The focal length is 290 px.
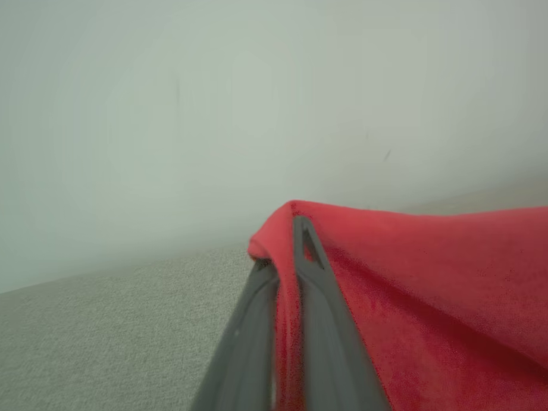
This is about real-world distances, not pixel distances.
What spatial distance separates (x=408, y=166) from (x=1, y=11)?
1.752 ft

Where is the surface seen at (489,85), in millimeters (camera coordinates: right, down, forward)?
(305, -171, 396)

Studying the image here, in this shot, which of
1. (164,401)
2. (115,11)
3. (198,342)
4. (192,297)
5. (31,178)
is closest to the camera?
(164,401)

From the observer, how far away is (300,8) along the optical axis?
0.334 metres

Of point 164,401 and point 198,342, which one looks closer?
point 164,401

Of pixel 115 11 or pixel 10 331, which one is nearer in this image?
pixel 10 331

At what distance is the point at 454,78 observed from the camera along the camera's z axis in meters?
0.388

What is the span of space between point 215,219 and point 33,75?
0.907ft

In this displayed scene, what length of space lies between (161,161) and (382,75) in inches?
12.37

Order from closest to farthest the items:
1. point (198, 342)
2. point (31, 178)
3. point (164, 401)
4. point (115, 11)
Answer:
1. point (164, 401)
2. point (198, 342)
3. point (115, 11)
4. point (31, 178)

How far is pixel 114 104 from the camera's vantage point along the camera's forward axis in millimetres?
359

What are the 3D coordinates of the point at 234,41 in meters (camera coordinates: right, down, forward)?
(-0.046, -0.190, 0.342)

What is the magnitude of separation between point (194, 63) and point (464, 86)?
363mm

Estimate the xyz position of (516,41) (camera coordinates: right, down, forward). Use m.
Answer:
(0.326, -0.223, 0.371)

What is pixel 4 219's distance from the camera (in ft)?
1.343

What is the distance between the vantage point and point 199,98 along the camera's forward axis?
36.7 cm

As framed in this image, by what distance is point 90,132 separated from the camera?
37.1 centimetres

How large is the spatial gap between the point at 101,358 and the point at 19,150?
0.324 m

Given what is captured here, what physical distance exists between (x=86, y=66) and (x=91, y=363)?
316 mm

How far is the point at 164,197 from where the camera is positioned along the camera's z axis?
424 millimetres

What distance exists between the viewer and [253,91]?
0.370 m

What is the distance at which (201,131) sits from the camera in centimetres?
38.6

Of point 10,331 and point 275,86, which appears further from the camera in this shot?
point 275,86
